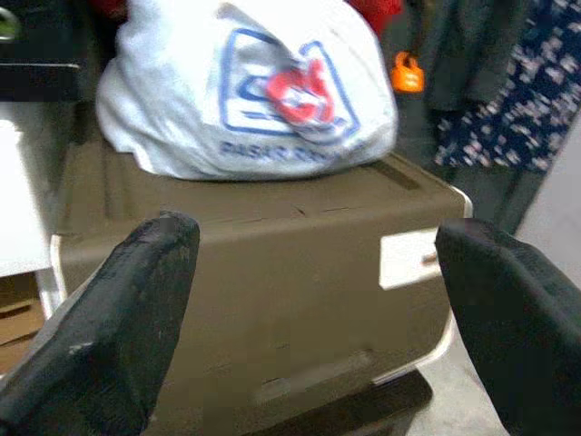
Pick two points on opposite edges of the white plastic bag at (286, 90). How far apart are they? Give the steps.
Real span ≈ 34.8 cm
Opposite edges: (97, 90), (391, 90)
Span in pixels = 391 − 97 = 294 px
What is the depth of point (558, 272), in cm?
6.9
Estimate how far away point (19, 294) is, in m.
0.461
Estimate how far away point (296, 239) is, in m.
0.320
